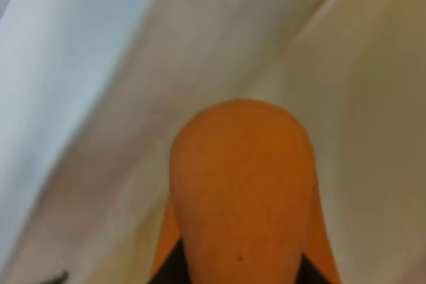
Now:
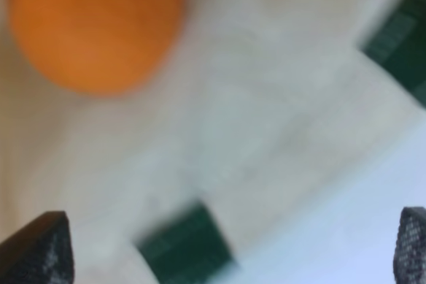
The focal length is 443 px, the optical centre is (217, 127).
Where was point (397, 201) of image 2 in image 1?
out of view
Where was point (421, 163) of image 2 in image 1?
out of view
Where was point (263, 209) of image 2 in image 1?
out of view
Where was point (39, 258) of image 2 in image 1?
on the gripper
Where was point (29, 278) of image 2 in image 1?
on the gripper
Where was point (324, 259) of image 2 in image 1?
out of view
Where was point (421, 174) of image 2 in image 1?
out of view
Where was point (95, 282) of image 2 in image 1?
out of view
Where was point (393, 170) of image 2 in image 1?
out of view
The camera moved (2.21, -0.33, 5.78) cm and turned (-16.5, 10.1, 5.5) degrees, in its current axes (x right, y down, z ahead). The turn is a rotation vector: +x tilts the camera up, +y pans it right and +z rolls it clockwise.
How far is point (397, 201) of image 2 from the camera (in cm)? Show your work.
In image 1: out of view, so can't triangulate
Estimated depth ≈ 19.6 cm
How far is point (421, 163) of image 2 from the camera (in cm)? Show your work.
In image 1: out of view, so can't triangulate
Estimated depth ≈ 18.9 cm
